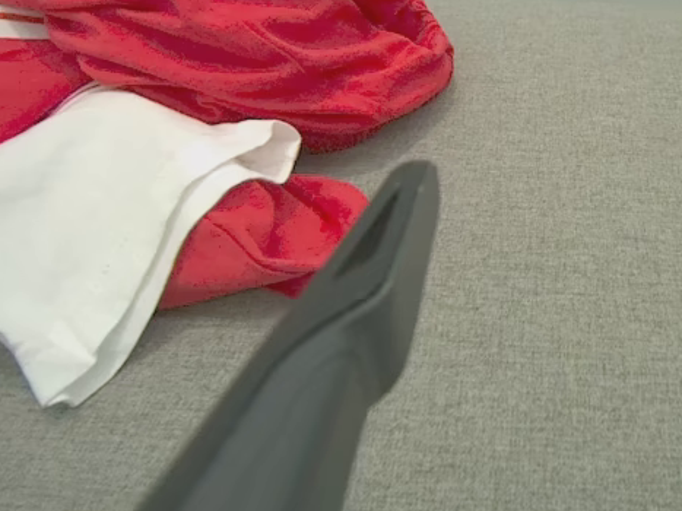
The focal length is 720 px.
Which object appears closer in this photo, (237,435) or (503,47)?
(237,435)

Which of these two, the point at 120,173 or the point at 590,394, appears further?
the point at 120,173

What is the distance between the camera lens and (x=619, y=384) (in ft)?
0.703

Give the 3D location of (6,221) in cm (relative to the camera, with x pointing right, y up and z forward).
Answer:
(-10.2, 1.3, 26.3)

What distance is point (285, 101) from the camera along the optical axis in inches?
11.13

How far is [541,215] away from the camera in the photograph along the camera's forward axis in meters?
0.271

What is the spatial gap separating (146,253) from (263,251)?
1.36 inches

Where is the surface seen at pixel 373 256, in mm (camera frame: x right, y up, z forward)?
(4, 0, 92)

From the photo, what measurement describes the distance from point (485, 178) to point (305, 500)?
9.20 inches

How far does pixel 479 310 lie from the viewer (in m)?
0.245

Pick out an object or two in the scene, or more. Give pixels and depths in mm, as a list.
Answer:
- garment [173, 41]: 274 mm

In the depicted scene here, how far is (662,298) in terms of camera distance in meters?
0.233

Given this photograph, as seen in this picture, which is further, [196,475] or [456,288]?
[456,288]

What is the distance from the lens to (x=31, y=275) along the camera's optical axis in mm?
256

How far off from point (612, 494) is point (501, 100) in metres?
0.201

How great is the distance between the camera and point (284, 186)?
0.295 meters

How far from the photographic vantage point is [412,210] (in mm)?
96

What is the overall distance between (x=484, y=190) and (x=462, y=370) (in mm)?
87
